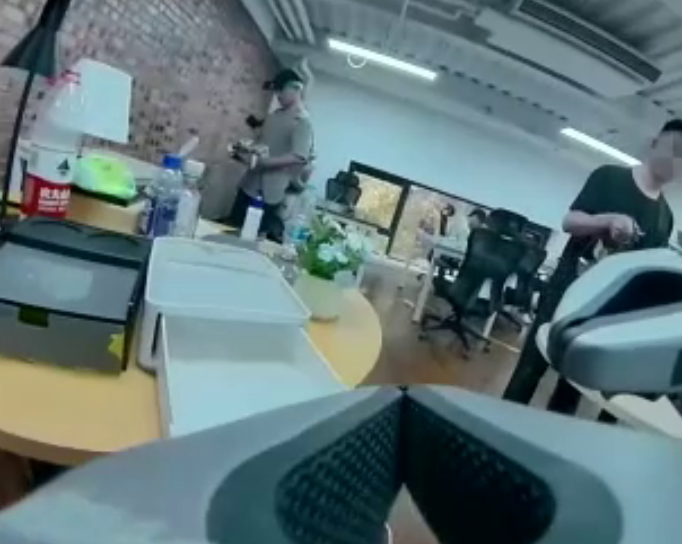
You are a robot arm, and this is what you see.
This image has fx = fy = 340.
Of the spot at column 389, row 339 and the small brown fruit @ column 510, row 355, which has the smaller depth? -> I don't see the small brown fruit anywhere in the frame.
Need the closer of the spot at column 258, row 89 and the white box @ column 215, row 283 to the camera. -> The white box @ column 215, row 283
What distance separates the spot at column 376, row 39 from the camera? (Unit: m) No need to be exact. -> 3.3 m
